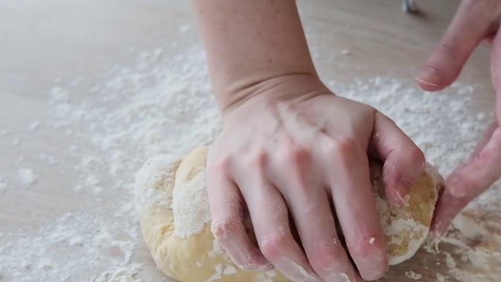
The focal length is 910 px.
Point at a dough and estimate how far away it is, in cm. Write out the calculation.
Position in the image: (201, 248)
Opposite edges: (139, 220), (428, 225)
Span in the image = √((428 − 139)² + (225 − 220)²) = 289 px
True span ≈ 16.0 cm
Depth = focal length × true span / span in the image = 910 × 16.0 / 289 = 50.4 cm
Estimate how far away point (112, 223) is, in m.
0.560
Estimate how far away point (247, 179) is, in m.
0.482
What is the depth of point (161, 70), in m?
0.659
